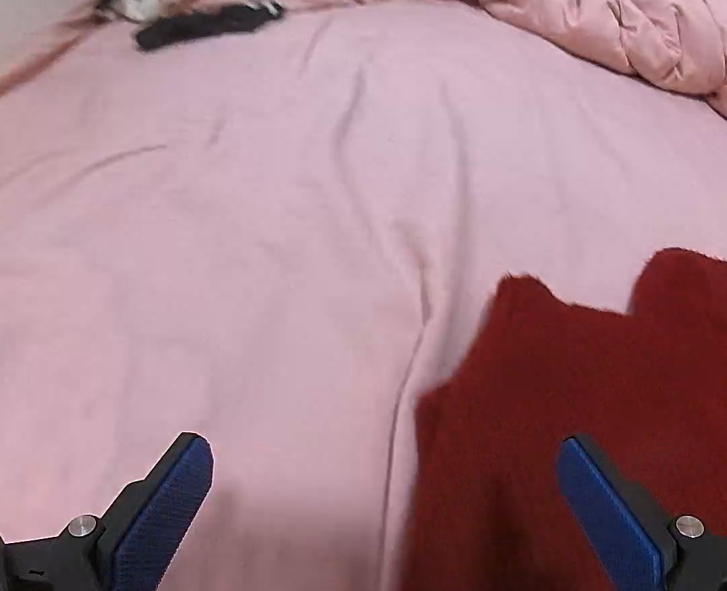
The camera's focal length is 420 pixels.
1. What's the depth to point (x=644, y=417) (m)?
I'd say 0.171 m.
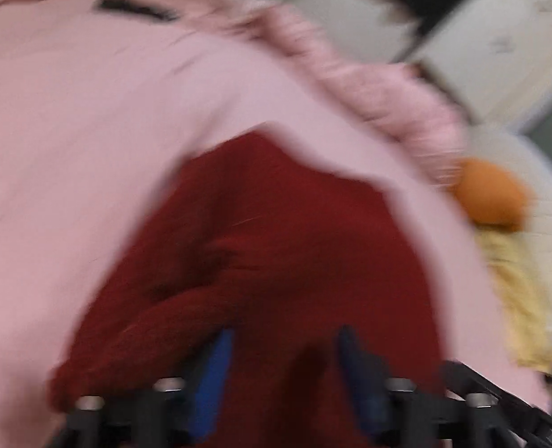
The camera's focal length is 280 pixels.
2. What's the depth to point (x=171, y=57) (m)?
I'd say 0.386 m.
